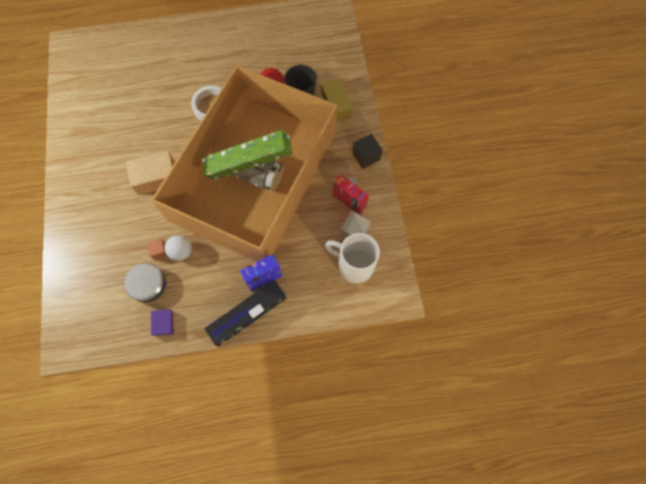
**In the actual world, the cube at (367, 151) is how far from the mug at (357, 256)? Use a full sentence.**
The distance separating the cube at (367, 151) and the mug at (357, 256) is roughly 24.9 centimeters.

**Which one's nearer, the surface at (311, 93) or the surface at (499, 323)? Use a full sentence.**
Of the surface at (311, 93) and the surface at (499, 323), the shallower in depth is the surface at (311, 93).

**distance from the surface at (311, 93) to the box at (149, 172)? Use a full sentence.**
A straight line from the surface at (311, 93) to the box at (149, 172) would be 42.2 centimeters long.

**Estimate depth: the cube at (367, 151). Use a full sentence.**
The distance between the lens and the cube at (367, 151) is 112.4 centimeters.

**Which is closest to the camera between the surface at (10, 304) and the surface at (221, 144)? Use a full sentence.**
In the comparison between the surface at (10, 304) and the surface at (221, 144), the closer to the camera is the surface at (221, 144).

